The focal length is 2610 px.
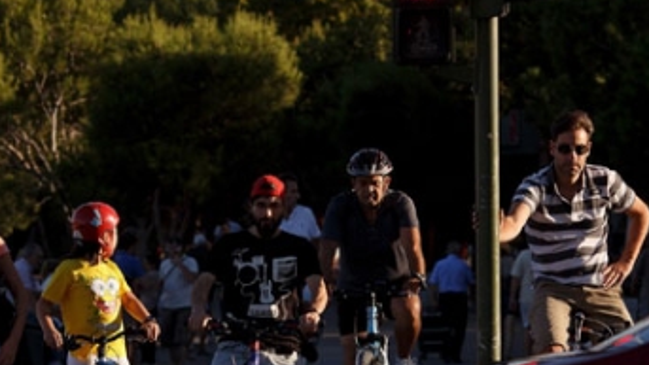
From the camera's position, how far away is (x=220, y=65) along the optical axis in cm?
7212

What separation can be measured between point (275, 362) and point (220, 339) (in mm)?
326

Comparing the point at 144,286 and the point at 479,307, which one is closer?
the point at 479,307

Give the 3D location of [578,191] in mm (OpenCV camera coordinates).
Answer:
(1223, 46, 12615)

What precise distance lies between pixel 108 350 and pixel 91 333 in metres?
0.17

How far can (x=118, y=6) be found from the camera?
78906mm

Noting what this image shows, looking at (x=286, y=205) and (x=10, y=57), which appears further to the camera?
(x=10, y=57)

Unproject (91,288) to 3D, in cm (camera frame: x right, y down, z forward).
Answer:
(-120, 54, 1341)

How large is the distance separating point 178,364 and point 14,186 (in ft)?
165

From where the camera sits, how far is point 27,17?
252ft

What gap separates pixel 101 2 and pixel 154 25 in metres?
4.43

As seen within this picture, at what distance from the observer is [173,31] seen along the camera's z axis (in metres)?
74.2

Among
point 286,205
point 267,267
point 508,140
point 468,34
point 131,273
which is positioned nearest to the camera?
point 267,267

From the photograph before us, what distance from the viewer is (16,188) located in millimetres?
77408

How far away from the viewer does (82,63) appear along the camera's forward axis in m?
77.9

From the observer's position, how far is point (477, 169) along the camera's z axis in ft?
43.6

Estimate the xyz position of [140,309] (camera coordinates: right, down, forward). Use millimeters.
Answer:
(-943, 651, 13417)

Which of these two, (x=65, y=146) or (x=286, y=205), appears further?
(x=65, y=146)

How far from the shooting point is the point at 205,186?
7122 cm

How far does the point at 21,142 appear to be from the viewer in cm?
7835

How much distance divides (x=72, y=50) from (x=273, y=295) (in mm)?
66771

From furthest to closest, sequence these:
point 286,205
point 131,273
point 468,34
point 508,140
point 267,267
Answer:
1. point 468,34
2. point 508,140
3. point 131,273
4. point 286,205
5. point 267,267

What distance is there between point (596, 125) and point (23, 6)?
30.0m
